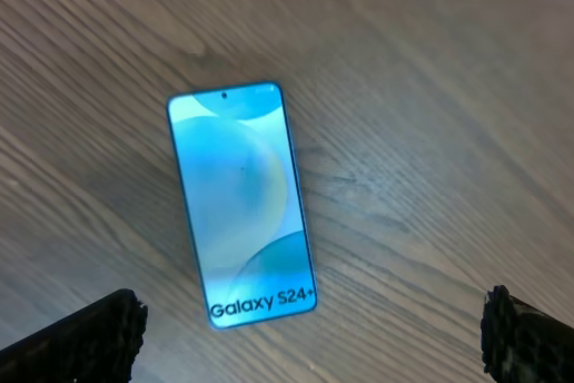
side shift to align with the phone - left 5 centimeters
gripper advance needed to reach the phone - 15 centimeters
